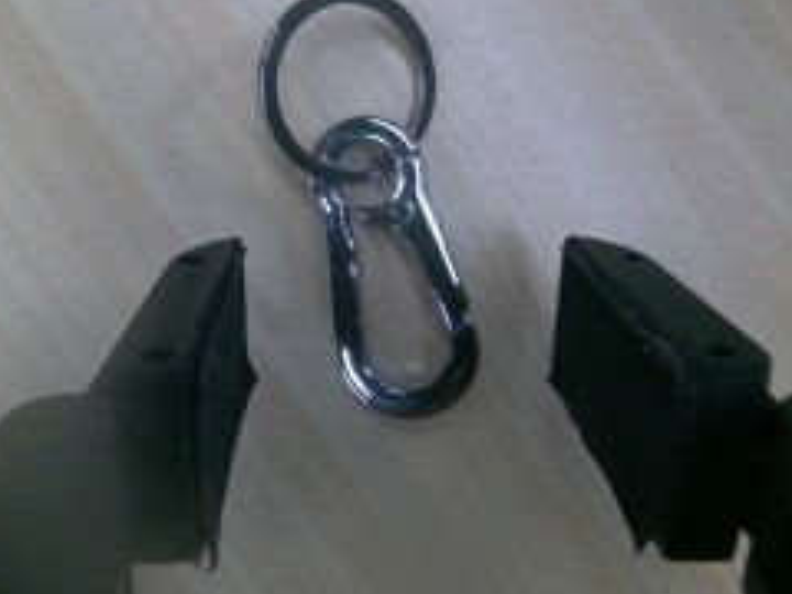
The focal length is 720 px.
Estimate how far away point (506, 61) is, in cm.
11.8
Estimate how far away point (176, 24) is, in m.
0.117
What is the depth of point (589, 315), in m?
0.087
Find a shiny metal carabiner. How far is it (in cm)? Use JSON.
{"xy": [400, 216], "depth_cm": 11.9}
